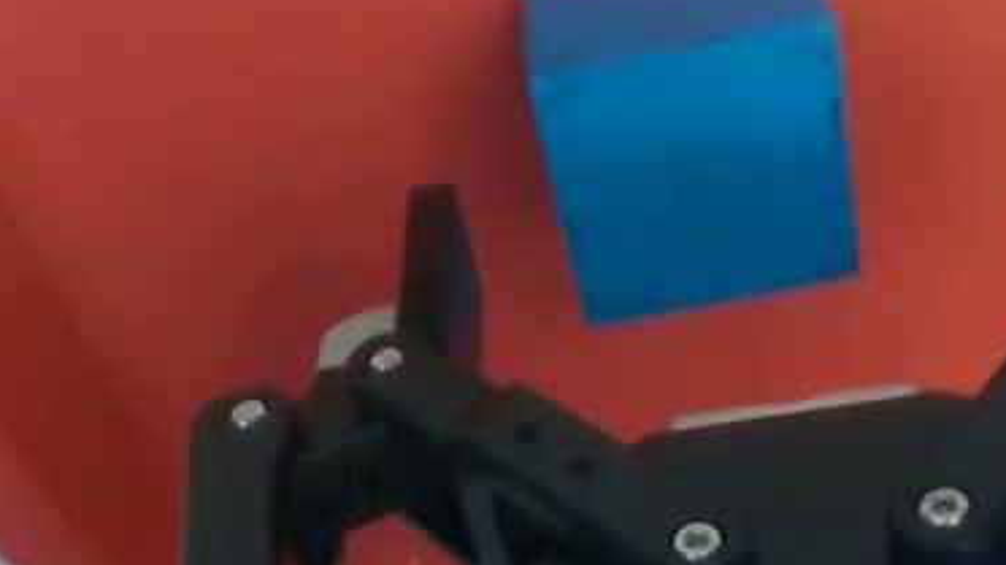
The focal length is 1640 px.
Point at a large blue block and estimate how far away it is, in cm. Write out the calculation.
Pixel: (690, 123)
Endpoints: (548, 157), (844, 95)
Span in the image = √((844 - 548)² + (157 - 95)²) = 302 px
Actual span ≈ 4.8 cm
Depth = focal length × actual span / span in the image = 1640 × 4.8 / 302 = 26.1 cm
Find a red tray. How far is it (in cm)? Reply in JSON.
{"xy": [58, 33], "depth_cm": 30.9}
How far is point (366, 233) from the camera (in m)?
0.335
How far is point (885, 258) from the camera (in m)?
0.341
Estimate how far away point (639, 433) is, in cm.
36.5
